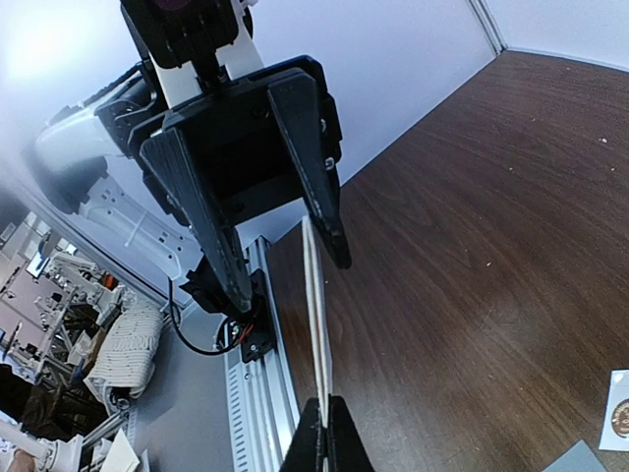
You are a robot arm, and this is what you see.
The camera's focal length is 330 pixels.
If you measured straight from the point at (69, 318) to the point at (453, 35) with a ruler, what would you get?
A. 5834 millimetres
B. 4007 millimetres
B.
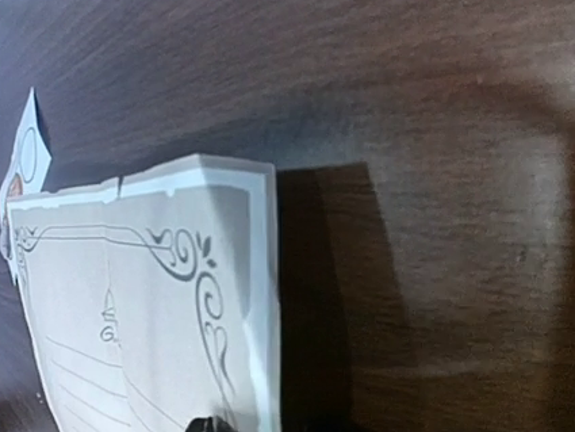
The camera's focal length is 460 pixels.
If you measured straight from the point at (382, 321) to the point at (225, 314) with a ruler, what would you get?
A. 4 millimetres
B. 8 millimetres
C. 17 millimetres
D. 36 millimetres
D.
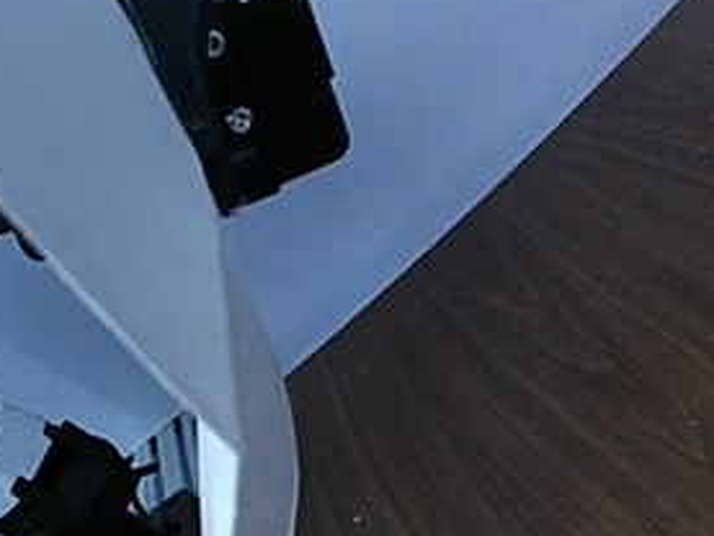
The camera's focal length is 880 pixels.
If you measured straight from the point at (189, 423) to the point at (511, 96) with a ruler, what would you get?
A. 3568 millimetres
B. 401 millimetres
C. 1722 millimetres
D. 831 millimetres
B.
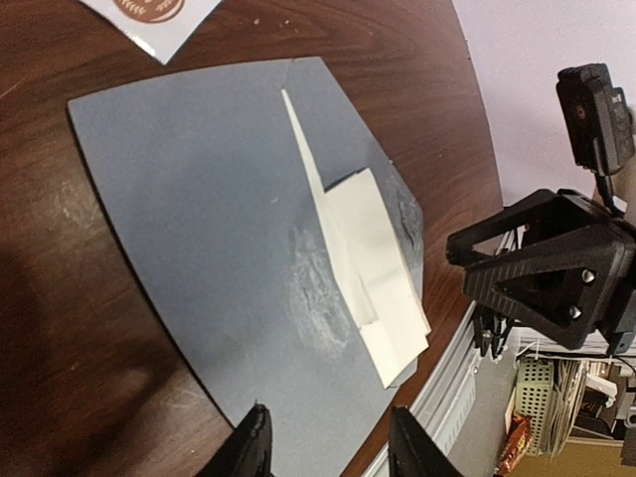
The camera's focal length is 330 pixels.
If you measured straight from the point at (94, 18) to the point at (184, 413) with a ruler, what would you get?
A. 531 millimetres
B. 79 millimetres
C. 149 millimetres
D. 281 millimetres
C.
